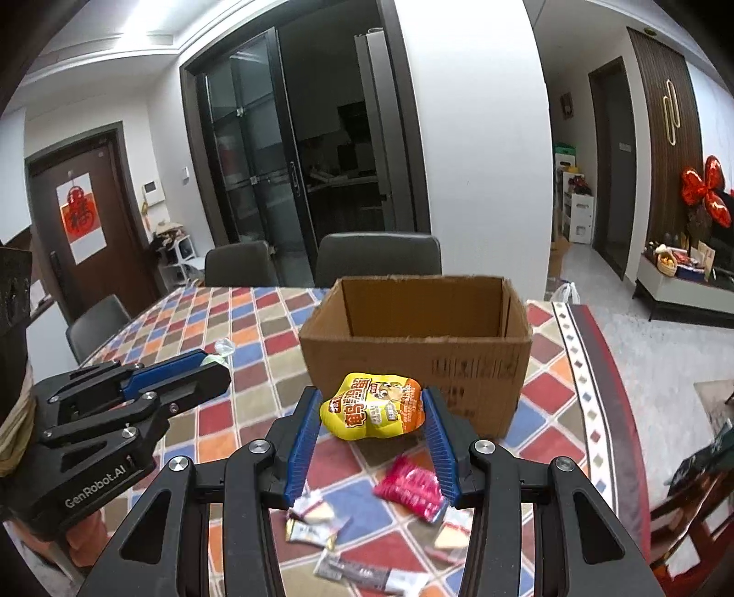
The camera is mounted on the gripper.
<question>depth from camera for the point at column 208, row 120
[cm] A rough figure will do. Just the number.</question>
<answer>136</answer>
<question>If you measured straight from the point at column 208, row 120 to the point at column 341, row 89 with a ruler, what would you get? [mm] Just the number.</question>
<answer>2026</answer>
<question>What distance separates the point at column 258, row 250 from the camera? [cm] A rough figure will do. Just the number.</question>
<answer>89</answer>
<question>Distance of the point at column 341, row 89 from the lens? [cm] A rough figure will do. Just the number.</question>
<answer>261</answer>
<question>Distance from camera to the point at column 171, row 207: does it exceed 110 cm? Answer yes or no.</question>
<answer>yes</answer>
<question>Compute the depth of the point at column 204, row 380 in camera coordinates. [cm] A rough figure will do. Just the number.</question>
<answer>12</answer>
